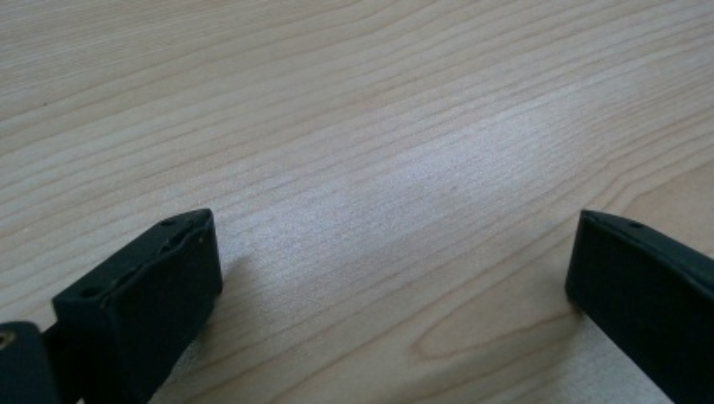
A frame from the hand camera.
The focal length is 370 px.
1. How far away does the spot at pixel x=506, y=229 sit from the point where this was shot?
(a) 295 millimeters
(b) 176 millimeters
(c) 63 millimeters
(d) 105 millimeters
(d) 105 millimeters
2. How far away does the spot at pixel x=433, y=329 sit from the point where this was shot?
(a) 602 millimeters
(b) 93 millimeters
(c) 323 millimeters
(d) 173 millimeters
(b) 93 millimeters
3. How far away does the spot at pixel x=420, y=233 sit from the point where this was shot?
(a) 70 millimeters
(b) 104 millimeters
(b) 104 millimeters
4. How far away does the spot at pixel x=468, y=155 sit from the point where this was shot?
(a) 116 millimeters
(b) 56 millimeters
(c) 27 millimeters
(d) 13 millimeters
(a) 116 millimeters
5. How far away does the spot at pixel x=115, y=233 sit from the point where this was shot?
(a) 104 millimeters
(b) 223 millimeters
(a) 104 millimeters
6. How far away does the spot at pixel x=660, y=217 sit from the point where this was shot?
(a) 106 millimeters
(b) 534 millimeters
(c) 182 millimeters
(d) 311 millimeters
(a) 106 millimeters
